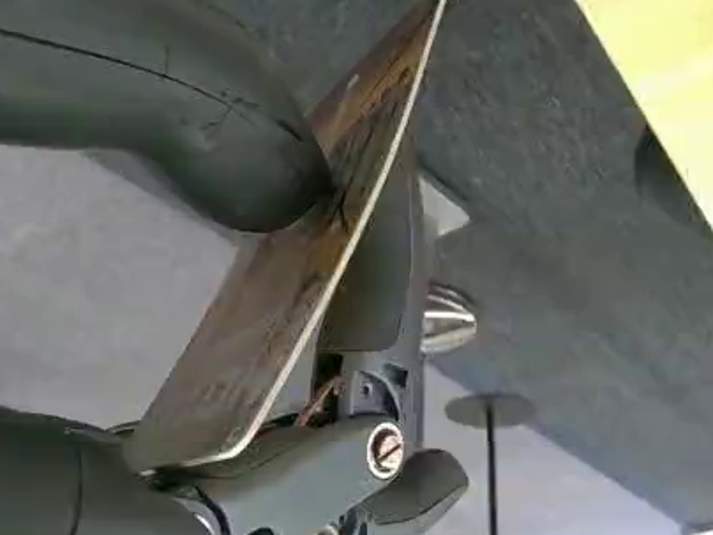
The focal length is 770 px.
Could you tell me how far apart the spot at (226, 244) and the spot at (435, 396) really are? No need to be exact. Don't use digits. Ninety-six centimetres.
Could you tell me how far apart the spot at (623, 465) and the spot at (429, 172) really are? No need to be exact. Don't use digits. One hundred eighty-two centimetres.
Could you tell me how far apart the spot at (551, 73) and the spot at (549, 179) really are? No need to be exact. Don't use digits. Twenty-seven centimetres.
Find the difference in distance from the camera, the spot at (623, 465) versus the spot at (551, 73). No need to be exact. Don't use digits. One hundred fifty-eight centimetres.
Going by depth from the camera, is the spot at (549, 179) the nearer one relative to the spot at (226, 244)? Yes.
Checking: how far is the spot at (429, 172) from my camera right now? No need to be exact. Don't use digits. One hundred forty-four centimetres.
